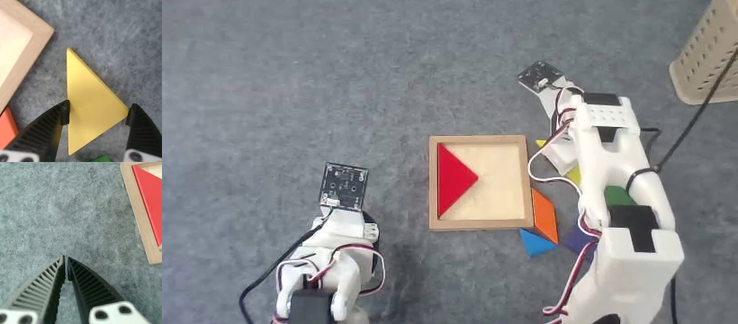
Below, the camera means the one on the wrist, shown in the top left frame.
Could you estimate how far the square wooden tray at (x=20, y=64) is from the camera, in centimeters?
11
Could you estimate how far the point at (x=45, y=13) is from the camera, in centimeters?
10
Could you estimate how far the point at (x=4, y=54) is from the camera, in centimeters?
11
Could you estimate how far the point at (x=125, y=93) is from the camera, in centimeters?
13
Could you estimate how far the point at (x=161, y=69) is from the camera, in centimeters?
12
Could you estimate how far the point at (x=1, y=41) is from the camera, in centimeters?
10
